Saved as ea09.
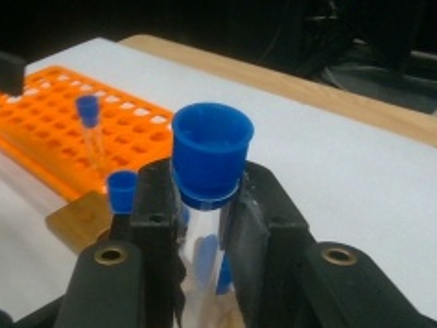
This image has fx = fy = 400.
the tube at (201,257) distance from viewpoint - 9 cm
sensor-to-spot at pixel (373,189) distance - 37 cm
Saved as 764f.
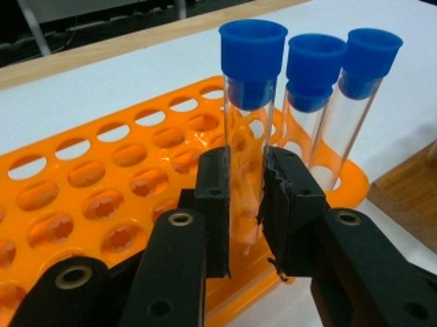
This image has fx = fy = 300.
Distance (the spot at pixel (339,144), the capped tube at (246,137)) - 6 cm
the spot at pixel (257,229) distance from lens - 10 cm
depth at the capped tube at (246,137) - 8 cm
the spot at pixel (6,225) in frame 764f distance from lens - 12 cm
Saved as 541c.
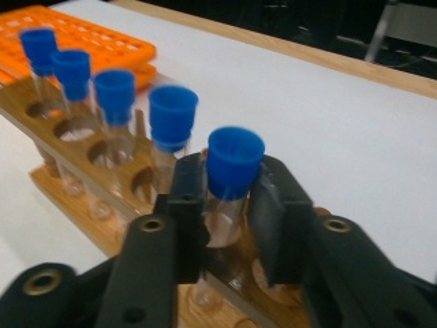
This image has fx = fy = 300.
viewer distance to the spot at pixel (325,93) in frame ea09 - 56 cm
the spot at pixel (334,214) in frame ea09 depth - 35 cm
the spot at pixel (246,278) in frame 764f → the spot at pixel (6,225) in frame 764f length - 10 cm
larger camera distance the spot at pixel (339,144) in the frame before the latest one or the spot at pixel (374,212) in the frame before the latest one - the spot at pixel (374,212) in the frame before the latest one
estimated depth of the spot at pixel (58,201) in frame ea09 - 35 cm
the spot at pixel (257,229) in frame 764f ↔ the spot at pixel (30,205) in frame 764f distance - 11 cm
